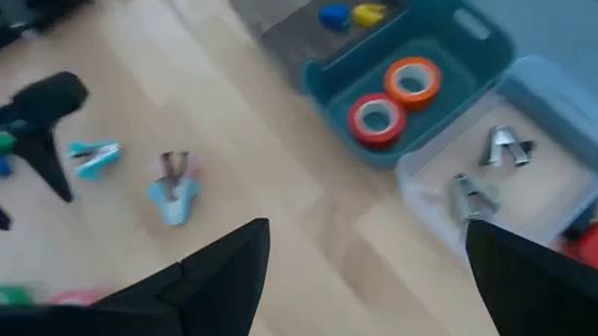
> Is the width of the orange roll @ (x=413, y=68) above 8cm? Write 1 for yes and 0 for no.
0
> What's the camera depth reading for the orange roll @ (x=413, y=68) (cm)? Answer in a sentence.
From where the picture was taken, the orange roll @ (x=413, y=68) is about 42.0cm away.
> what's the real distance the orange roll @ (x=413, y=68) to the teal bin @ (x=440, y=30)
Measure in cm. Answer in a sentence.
The distance of the orange roll @ (x=413, y=68) from the teal bin @ (x=440, y=30) is about 6.3cm.
